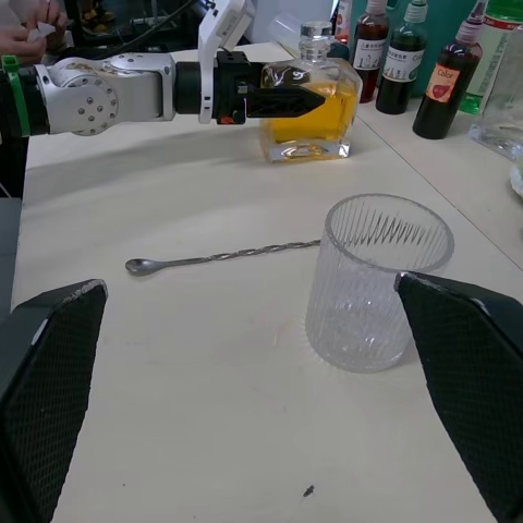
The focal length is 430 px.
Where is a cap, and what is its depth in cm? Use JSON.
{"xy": [312, 29], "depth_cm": 38.6}
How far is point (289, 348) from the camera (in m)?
0.294
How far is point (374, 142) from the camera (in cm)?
47.9
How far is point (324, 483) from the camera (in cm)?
23.1
